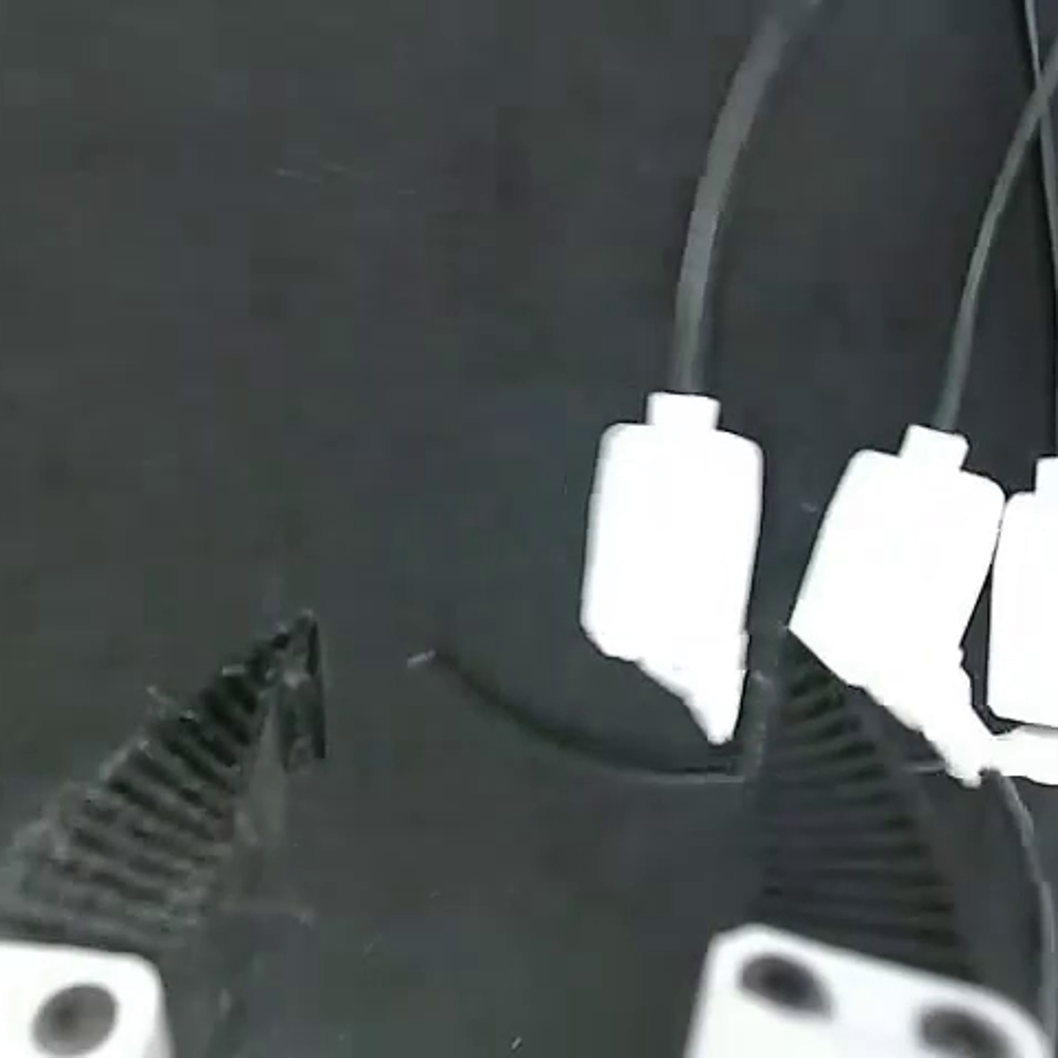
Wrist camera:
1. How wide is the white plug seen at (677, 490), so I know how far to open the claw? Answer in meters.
0.035m
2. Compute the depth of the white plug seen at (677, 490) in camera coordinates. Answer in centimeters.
21.1cm
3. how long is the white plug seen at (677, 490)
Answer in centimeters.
6.7cm
